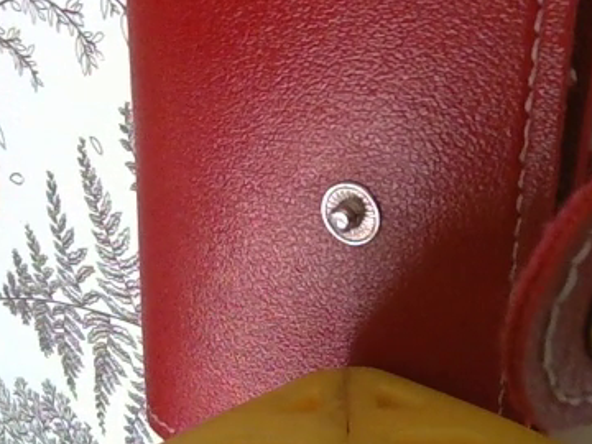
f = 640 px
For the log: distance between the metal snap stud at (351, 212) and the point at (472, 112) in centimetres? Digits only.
2.2
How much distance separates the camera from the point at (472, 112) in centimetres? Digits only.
7.0
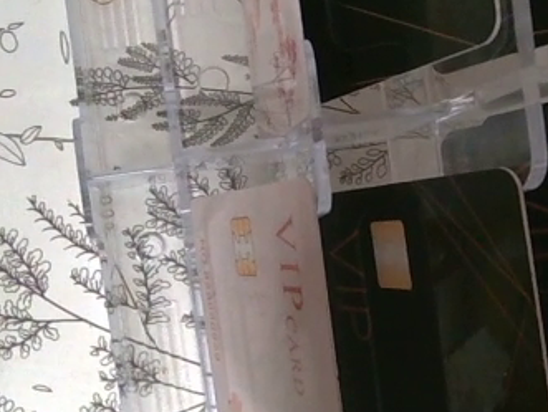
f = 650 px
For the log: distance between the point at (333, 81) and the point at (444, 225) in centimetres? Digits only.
3.1
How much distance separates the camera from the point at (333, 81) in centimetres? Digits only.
10.6
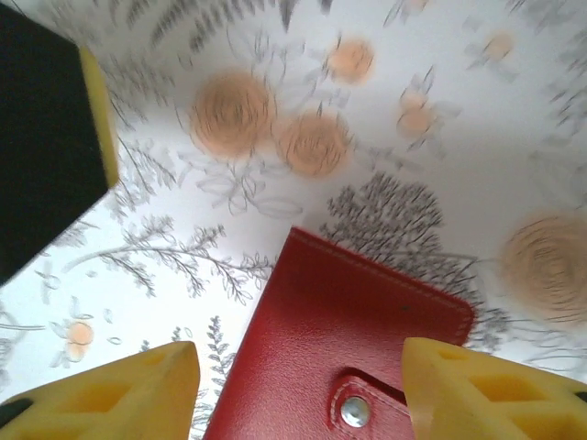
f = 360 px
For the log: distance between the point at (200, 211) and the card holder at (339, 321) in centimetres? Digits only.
7.9
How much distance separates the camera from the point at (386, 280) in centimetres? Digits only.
13.3
